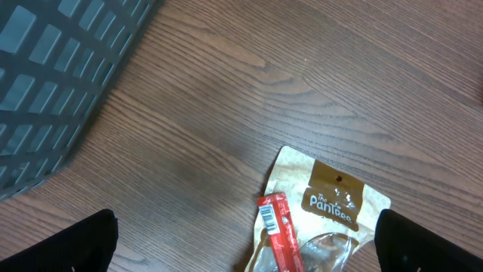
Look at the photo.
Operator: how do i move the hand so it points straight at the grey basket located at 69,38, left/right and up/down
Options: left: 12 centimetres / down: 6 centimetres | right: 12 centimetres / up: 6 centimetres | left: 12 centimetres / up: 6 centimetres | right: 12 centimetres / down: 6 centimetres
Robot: left: 12 centimetres / up: 6 centimetres
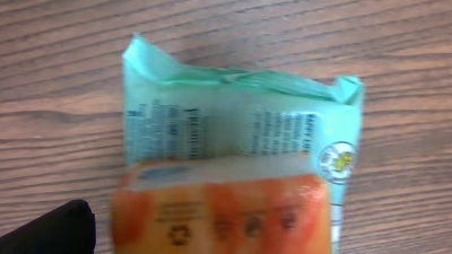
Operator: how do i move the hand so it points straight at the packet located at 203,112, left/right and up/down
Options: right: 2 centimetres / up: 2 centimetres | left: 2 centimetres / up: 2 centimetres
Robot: left: 2 centimetres / up: 2 centimetres
